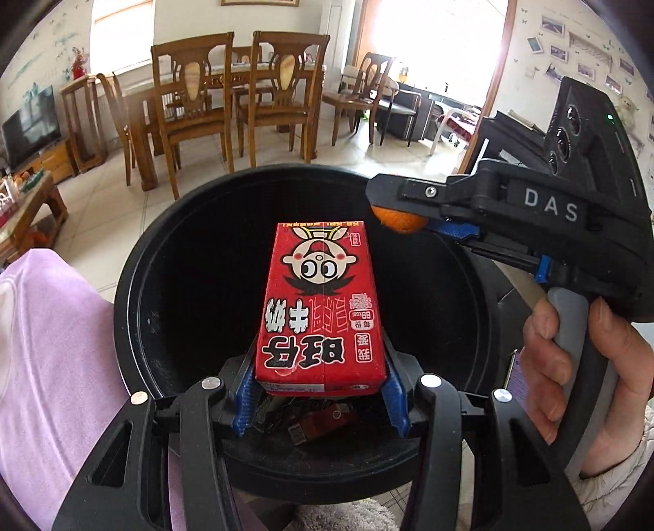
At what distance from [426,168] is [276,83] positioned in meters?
1.717

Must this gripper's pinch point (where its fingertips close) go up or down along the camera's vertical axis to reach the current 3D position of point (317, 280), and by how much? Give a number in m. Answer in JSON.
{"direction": "up", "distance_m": 0.032}

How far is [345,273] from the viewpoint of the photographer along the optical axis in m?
0.110

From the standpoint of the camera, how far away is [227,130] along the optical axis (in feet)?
4.244

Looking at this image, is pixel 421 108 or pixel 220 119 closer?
pixel 220 119

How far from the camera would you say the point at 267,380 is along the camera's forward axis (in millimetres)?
86

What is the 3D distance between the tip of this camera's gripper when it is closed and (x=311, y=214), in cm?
17.2

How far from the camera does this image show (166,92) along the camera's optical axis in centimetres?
91.2

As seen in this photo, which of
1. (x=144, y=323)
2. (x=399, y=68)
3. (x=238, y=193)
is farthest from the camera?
(x=399, y=68)

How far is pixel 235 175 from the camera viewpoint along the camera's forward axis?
8.59 inches

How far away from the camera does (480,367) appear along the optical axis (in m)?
0.134

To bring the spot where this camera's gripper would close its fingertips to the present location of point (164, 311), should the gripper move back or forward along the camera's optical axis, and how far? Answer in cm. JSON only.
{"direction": "forward", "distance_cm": 3.5}

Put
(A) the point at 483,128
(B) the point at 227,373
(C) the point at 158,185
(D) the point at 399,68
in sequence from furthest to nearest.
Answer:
(D) the point at 399,68 → (C) the point at 158,185 → (A) the point at 483,128 → (B) the point at 227,373

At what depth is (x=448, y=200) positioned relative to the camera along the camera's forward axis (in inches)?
4.23

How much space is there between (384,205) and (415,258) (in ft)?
0.437

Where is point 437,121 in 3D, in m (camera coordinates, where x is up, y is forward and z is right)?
(1.825, 2.381, 1.392)

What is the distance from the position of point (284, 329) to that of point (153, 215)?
1.653 metres

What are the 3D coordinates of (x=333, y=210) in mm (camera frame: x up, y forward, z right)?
(69, 270, 13)

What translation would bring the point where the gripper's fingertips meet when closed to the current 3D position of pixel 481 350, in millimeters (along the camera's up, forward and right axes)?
(-19, 16, 113)

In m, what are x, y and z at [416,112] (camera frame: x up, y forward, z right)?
(1.858, 2.327, 1.097)

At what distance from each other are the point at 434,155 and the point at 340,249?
3151 mm

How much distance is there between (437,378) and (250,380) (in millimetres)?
67

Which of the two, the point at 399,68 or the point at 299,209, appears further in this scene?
the point at 399,68

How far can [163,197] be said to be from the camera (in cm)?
143.3

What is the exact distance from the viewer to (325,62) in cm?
237.2

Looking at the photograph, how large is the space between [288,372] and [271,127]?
2.882 metres

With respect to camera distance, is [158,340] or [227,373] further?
[158,340]
